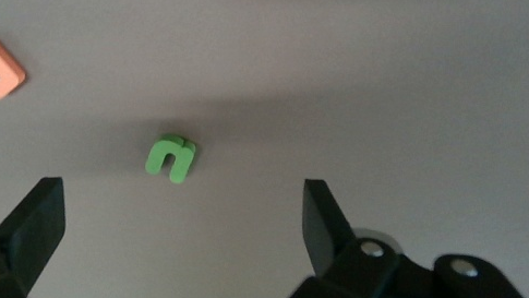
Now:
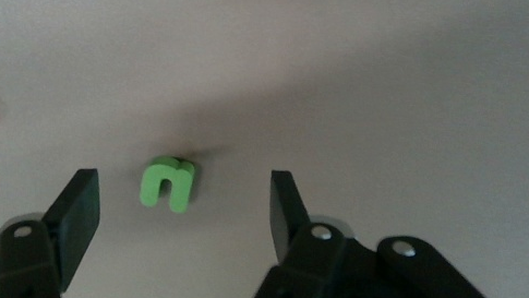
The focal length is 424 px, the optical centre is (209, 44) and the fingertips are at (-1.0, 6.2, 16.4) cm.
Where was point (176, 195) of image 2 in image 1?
[177, 168]
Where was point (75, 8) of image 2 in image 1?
out of view
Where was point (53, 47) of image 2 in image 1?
[92, 25]
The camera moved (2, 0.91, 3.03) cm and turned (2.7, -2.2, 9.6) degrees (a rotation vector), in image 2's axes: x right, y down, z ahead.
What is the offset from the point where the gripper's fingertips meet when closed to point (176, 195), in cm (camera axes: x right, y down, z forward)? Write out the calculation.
Same point in image 1: (177, 168)
Lens distortion: small
Without the rotation = (177, 168) rotated by (-2.7, 2.2, -9.6) degrees = (216, 192)
Shift in x = 216 - 176 = 40 px
Pixels from centre = 216 - 209 = 7 px
Depth = (focal length · move right - pixels from centre · move ahead) / shift = (424 · 2 - 7 · 3.03) / 40 = (848 - 21.21) / 40 = 826.79 / 40 = 20.7 cm
Right of the camera = (x - centre x) · depth / focal length = (176 - 209) · 20.7 / 424 = -1.6 cm
Down from the camera = (y - centre y) · depth / focal length = (195 - 44) · 20.7 / 424 = 7.4 cm
Offset = (right, down, depth) - fingertips = (-1.6, 7.4, 20.7) - (-1.0, 6.2, 16.4) = (-0.6, 1.2, 4.3) cm
Is that point where the fingertips would close? no
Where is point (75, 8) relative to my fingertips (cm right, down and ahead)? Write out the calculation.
Same point in image 1: out of view, so can't triangulate
Depth ≈ 19.2 cm
Right of the camera = (x - centre x) · depth / focal length = (75 - 209) · 19.2 / 424 = -6.1 cm
Down from the camera = (y - centre y) · depth / focal length = (8 - 44) · 19.2 / 424 = -1.6 cm
Offset = (right, down, depth) - fingertips = (-6.1, -1.6, 19.2) - (-1.0, 6.2, 16.4) = (-5.1, -7.8, 2.8) cm
Is that point where the fingertips would close? no
